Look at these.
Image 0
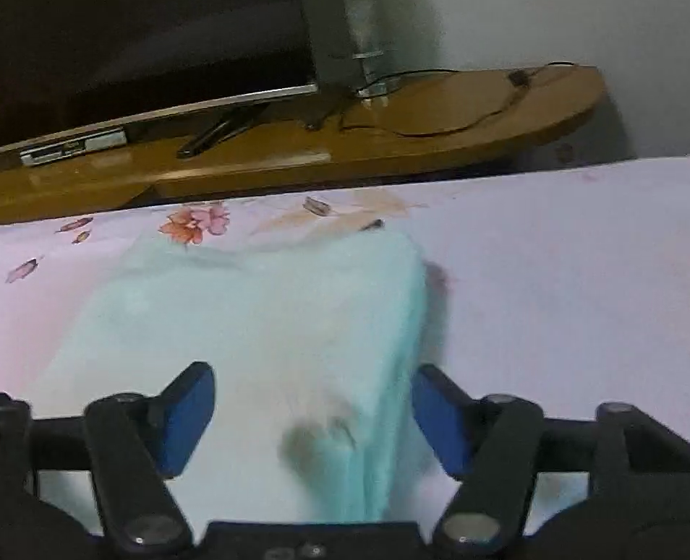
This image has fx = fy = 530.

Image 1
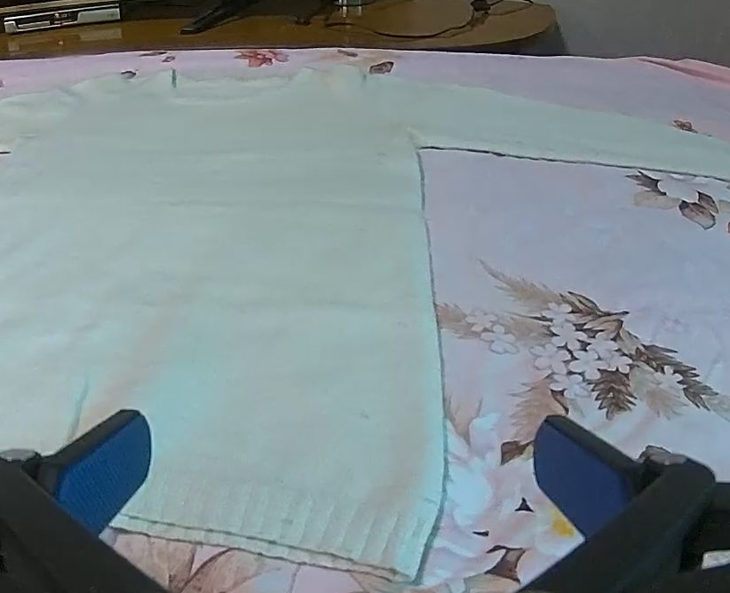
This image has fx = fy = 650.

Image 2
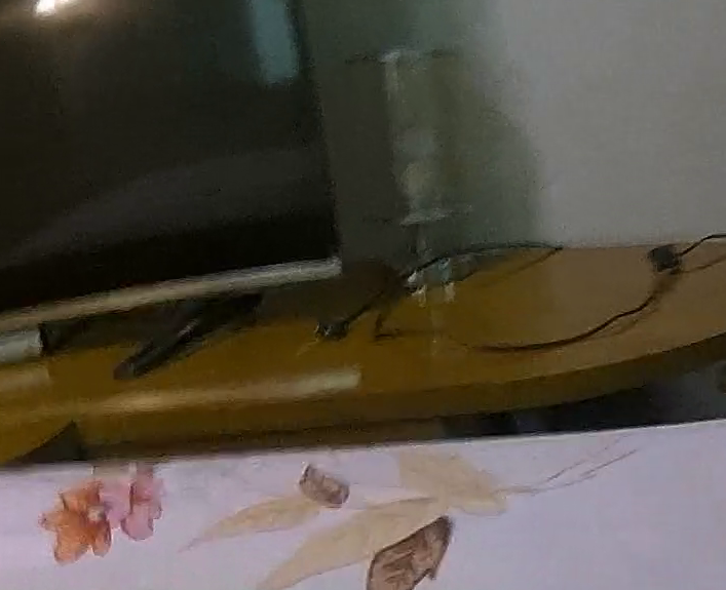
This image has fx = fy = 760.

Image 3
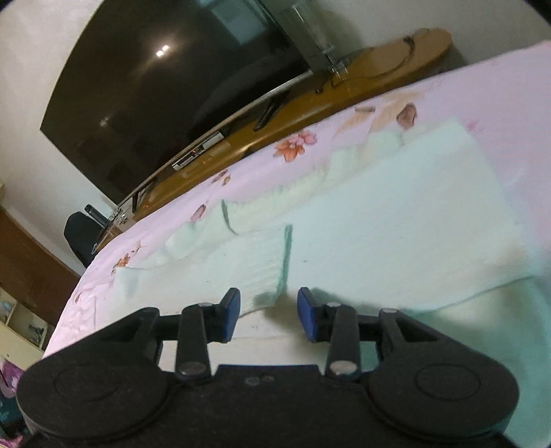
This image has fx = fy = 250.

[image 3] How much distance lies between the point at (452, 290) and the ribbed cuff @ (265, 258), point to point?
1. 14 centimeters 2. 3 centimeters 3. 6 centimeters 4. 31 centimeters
1
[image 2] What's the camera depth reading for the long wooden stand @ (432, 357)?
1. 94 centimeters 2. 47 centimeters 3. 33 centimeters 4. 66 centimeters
4
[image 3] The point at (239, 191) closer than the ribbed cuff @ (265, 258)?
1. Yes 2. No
2
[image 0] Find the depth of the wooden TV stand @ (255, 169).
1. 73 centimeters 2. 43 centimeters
1
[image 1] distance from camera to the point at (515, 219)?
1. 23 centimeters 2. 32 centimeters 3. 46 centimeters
3
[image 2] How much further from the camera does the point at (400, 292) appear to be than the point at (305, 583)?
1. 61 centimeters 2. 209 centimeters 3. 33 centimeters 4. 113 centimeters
1
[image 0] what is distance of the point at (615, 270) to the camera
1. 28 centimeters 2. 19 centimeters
1
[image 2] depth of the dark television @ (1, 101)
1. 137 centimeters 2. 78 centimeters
2
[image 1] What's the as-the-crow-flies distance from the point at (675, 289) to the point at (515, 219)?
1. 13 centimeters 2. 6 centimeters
1
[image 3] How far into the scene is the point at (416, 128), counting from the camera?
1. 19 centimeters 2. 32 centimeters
1
